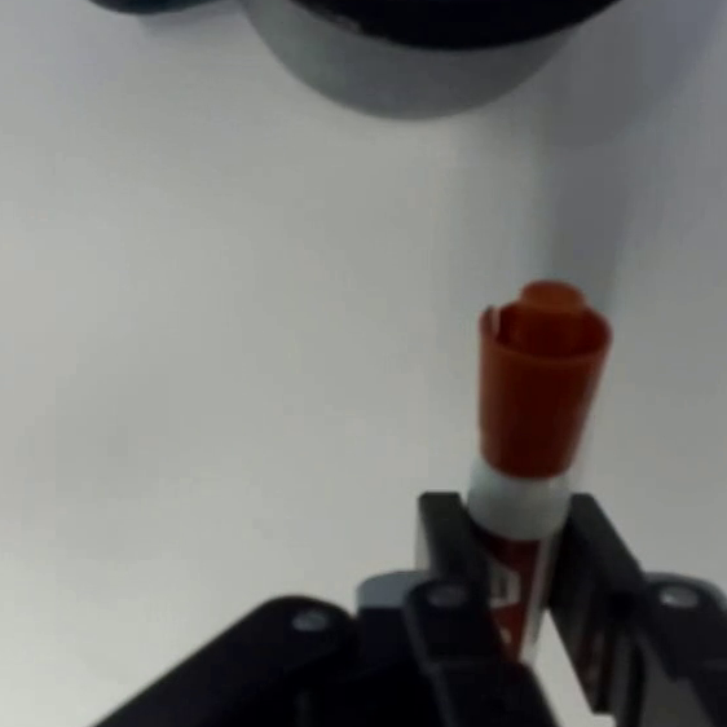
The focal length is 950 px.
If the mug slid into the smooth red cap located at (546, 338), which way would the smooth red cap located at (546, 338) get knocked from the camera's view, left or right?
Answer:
right
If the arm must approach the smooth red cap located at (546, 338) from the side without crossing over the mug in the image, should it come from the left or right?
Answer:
right
